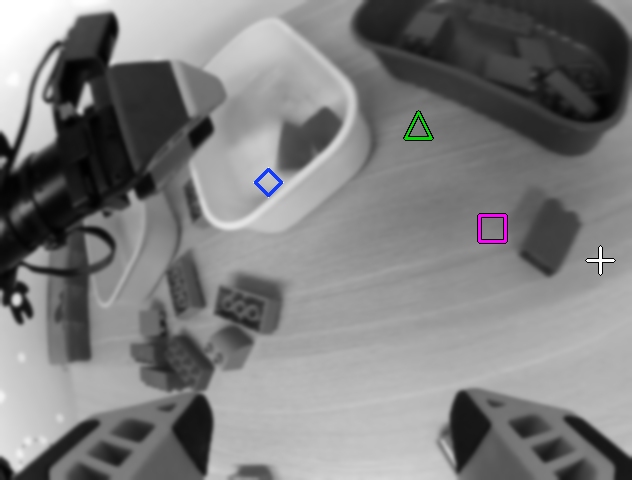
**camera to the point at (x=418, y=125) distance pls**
Approximately 26.5 centimeters.

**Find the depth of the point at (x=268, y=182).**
Roughly 32.9 centimeters from the viewpoint.

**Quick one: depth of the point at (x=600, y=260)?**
Estimated at 17.3 centimeters.

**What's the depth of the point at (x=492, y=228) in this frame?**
Looks like 22.1 centimeters.

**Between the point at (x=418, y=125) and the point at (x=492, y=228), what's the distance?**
Close to 11.0 centimeters.

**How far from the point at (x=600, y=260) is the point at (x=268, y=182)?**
Somewhere around 30.8 centimeters.

